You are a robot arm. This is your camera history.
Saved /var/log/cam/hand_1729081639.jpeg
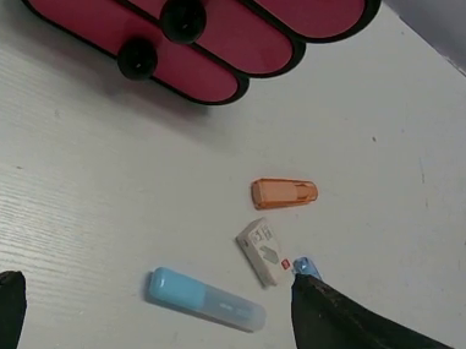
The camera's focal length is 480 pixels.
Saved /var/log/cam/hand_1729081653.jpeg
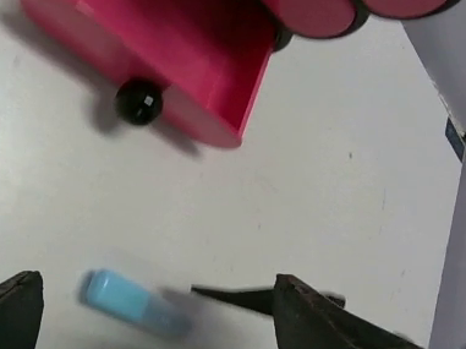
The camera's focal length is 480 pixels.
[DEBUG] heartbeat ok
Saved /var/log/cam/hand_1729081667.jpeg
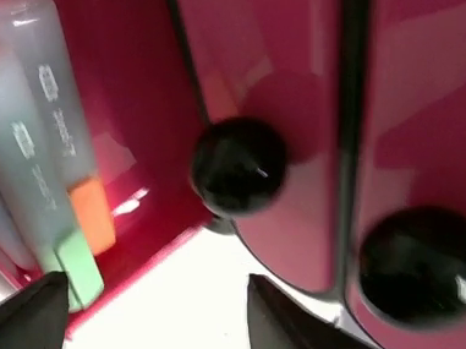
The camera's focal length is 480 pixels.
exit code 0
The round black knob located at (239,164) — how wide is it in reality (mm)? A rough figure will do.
That'd be about 30 mm.
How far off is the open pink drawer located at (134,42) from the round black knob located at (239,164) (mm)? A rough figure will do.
Around 92 mm, point to point.
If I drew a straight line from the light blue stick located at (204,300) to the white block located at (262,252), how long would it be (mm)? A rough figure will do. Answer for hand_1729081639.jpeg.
approx 79 mm
